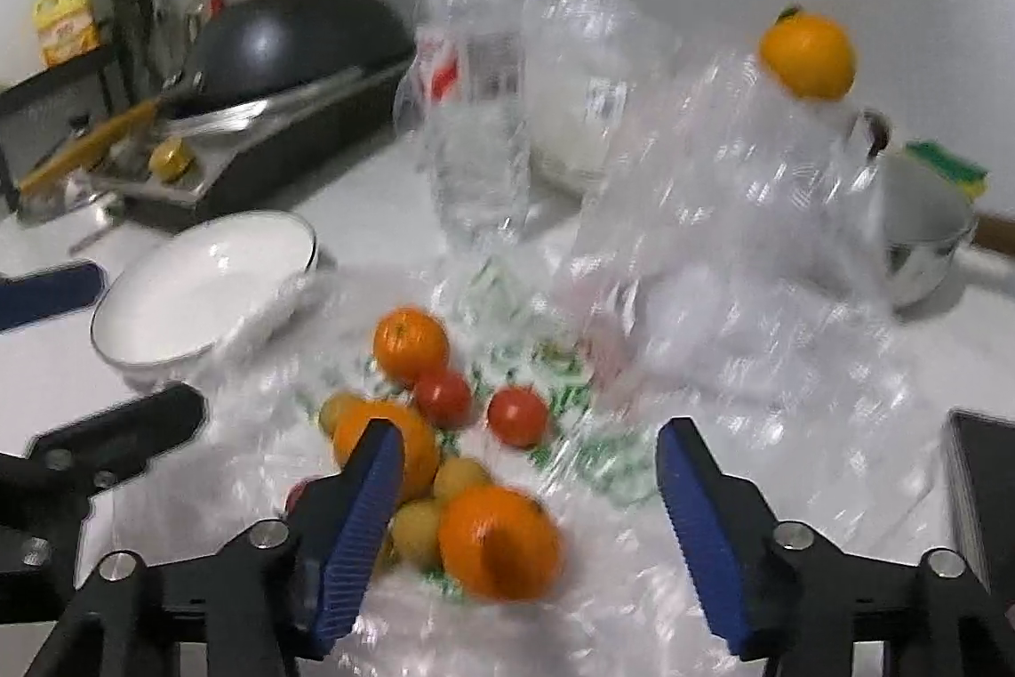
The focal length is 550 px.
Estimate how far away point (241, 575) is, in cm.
6.1
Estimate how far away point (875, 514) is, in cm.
13.6
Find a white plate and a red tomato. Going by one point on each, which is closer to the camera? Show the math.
White plate: at (193, 286), depth ≈ 35.8 cm
Red tomato: at (515, 410), depth ≈ 23.3 cm
Depths: 23.3 < 35.8
Closer to the camera: red tomato
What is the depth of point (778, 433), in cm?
19.4
